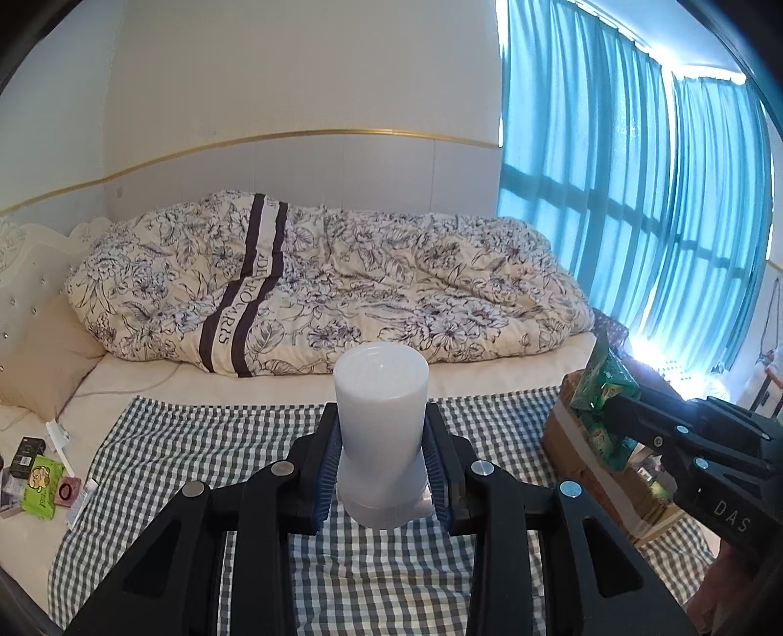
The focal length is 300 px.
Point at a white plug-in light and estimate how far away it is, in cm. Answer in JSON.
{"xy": [380, 431], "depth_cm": 9.3}
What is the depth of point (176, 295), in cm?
72.4
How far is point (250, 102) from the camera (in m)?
0.941
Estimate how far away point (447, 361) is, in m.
0.674
